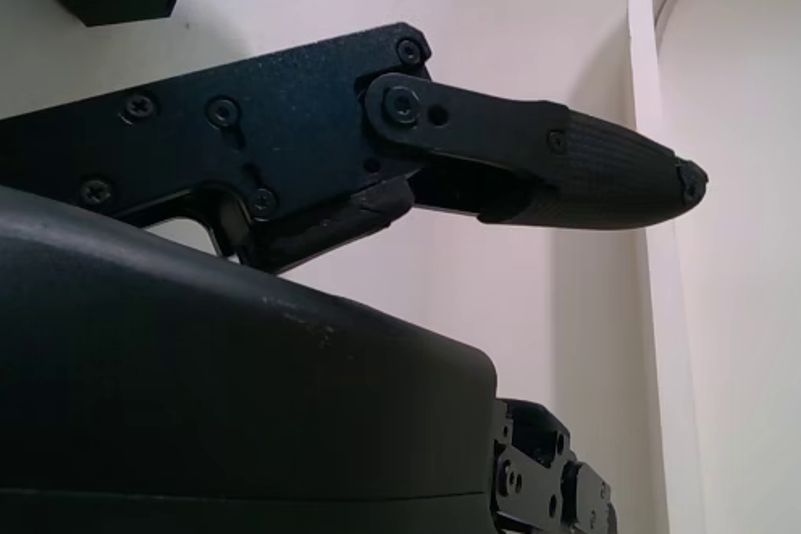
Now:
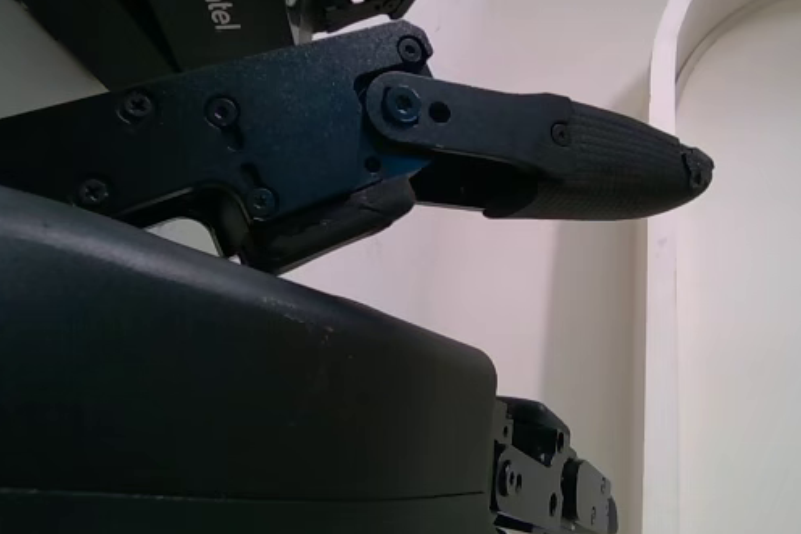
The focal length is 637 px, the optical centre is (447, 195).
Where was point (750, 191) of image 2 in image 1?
[740, 121]
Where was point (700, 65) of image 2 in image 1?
[679, 3]
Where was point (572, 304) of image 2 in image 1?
[575, 250]
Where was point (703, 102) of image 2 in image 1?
[685, 40]
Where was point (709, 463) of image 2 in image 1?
[725, 389]
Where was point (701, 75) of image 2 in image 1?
[682, 13]
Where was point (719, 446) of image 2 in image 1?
[733, 371]
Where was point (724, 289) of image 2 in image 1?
[723, 219]
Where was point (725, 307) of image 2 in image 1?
[727, 236]
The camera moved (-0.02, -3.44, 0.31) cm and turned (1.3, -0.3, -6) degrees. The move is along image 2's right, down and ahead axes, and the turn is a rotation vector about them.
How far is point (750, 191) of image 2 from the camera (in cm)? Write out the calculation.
Same point in image 1: (740, 121)
Lens distortion: small
With the camera's turn undone = (740, 121) rotated by (-1.3, 0.3, 6) degrees = (749, 167)
Disparity in y = 167 - 191 = -24 px
Pixels from centre = 167 - 195 = -28 px
Depth = (focal length · move down - pixels from centre · move ahead) / disparity = (637 · (-3.44) - (-28) · 0.31) / (-24) = (-2191.28 - (-8.68)) / (-24) = -2182.6 / (-24) = 90.9 cm
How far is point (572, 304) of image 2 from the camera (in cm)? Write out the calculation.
Same point in image 1: (575, 250)
Lens distortion: small
With the camera's turn undone = (575, 250) rotated by (-1.3, 0.3, 6) degrees = (572, 278)
Disparity in y = 278 - 304 = -26 px
Pixels from centre = 278 - 195 = 83 px
Depth = (focal length · move down - pixels from centre · move ahead) / disparity = (637 · (-3.44) - 83 · 0.31) / (-26) = (-2191.28 - 25.73) / (-26) = -2217.01 / (-26) = 85.3 cm
